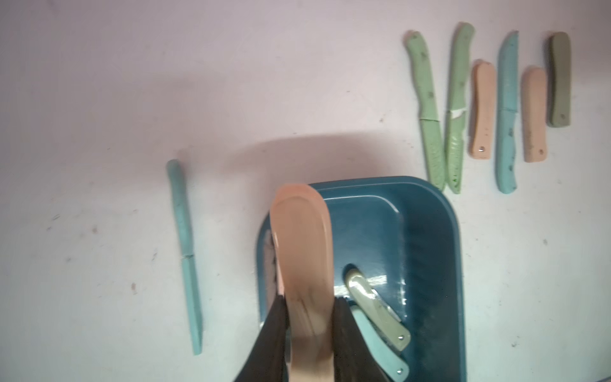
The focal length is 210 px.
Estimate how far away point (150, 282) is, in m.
0.208
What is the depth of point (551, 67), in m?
0.248
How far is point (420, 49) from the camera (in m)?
0.226
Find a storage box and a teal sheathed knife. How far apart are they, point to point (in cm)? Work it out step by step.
Storage box: at (424, 232), depth ≈ 19.8 cm
Teal sheathed knife: at (186, 254), depth ≈ 21.0 cm
Difference in the image plane ≈ 23.0 cm
Depth difference = 21.0 − 19.8 = 1.2 cm
Straight-line distance = √(difference in the image plane² + depth difference²) = √(23.0² + 1.2²) = 23.0 cm
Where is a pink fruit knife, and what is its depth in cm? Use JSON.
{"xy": [301, 251], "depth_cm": 8.3}
